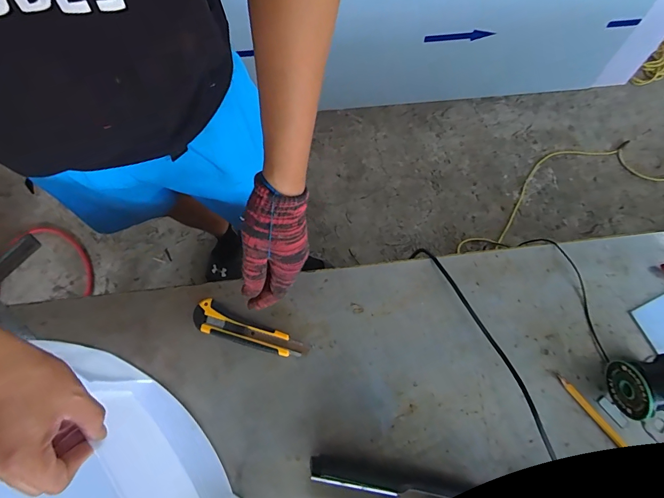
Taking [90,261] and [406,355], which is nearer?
[406,355]

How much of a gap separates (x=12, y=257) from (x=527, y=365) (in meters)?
0.736

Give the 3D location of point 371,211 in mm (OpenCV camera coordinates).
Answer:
(141, -132, 1348)

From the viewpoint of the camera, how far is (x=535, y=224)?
134.4 cm

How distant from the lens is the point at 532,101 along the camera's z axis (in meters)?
1.441

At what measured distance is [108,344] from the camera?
0.515 metres

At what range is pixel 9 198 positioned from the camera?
137.8 centimetres

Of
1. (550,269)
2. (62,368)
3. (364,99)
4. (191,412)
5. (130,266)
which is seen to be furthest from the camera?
(364,99)

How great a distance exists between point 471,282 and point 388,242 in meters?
0.782

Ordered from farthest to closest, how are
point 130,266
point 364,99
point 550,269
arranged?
1. point 364,99
2. point 130,266
3. point 550,269

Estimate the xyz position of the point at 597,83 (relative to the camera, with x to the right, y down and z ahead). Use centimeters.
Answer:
(96.1, -60.0, 136.8)

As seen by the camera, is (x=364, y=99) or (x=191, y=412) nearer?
(x=191, y=412)

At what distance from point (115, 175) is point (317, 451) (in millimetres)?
443

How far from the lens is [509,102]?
146.4 cm

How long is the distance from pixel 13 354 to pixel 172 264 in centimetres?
105.1

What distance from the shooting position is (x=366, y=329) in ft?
1.705

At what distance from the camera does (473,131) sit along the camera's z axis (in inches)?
54.76

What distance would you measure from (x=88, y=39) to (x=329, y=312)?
0.390m

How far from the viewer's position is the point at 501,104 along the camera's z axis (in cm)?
146.2

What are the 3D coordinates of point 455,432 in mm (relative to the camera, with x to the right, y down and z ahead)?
(161, 240, 494)

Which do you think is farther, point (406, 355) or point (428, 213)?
point (428, 213)

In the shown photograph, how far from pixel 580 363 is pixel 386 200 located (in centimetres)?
90.9

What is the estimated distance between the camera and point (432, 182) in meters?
1.369
